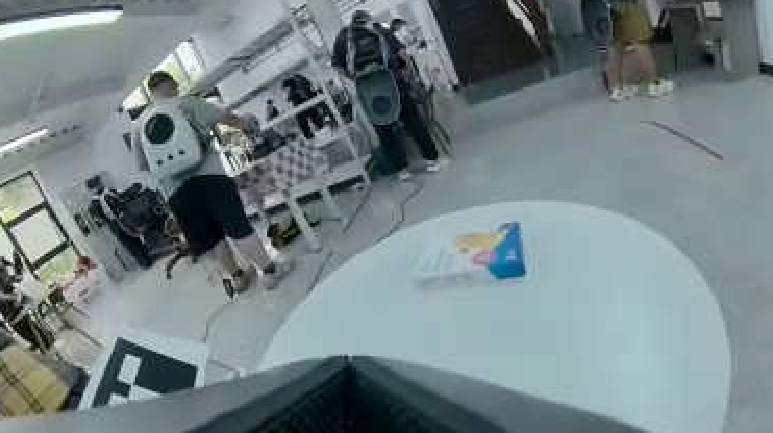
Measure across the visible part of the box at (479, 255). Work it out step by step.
Actual size ≈ 13.0 cm
Opposite edges: (416, 267), (521, 248)
Apparent size = √((521 − 416)² + (267 − 248)²) = 107 px
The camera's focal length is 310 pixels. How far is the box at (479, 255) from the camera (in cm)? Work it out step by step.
Depth = focal length × actual size ÷ apparent size = 310 × 13.0 ÷ 107 = 37.7 cm
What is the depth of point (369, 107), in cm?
242.6
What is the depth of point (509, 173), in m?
2.035
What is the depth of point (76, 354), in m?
2.412
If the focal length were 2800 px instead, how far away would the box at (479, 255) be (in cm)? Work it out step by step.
Depth = focal length × actual size ÷ apparent size = 2800 × 13.0 ÷ 107 = 340.2 cm
